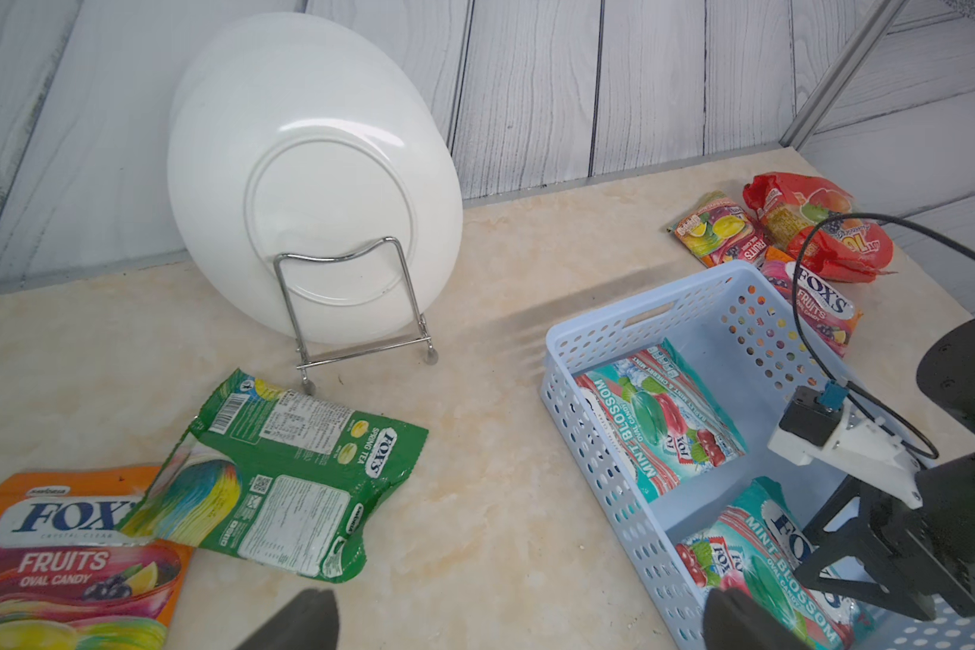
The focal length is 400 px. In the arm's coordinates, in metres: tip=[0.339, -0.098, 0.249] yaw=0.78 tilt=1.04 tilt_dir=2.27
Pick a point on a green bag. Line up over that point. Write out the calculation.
Green bag: pixel (283, 466)
Spot straight below the gripper: (463, 628)
Offset right in the image ≈ -0.145 m
Offset up in the image ≈ 0.098 m
Image right, in the arm's axes = (cos(yaw), sin(yaw)) = (cos(0.78), sin(0.78)) = (0.711, 0.703)
Image up, in the arm's axes = (-sin(yaw), cos(yaw)) = (-0.703, 0.711)
Move = offset right × image right + offset up × image up = -0.145 × (0.711, 0.703) + 0.098 × (-0.703, 0.711) = (-0.172, -0.032) m
New position = tip + move = (0.339, -0.098) + (-0.172, -0.032) = (0.167, -0.130) m
Length of the move = √((-0.172)² + (-0.032)²) = 0.175 m
Already lined up (within 0.02 m)? 0.175 ≥ 0.02, so no
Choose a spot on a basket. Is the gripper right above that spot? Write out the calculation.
Basket: pixel (723, 315)
Spot straight below the gripper: (463, 628)
Offset right in the image ≈ 0.269 m
Offset up in the image ≈ 0.279 m
Image right, in the arm's axes = (cos(yaw), sin(yaw)) = (cos(0.78), sin(0.78)) = (0.711, 0.703)
Image up, in the arm's axes = (-sin(yaw), cos(yaw)) = (-0.703, 0.711)
Move = offset right × image right + offset up × image up = 0.269 × (0.711, 0.703) + 0.279 × (-0.703, 0.711) = (-0.005, 0.387) m
New position = tip + move = (0.339, -0.098) + (-0.005, 0.387) = (0.334, 0.289) m
Length of the move = √((-0.005)² + 0.387²) = 0.387 m
Lined up (within 0.02 m)? 0.387 ≥ 0.02, so no
